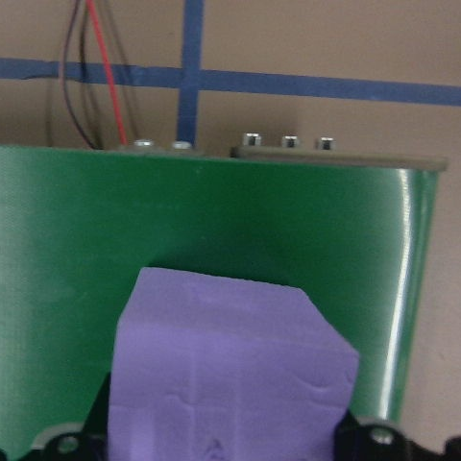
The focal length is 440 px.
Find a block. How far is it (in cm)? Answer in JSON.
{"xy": [227, 375], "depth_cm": 12.0}
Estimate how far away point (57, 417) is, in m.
0.180
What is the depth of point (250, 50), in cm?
22.8
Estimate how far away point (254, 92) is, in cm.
23.2
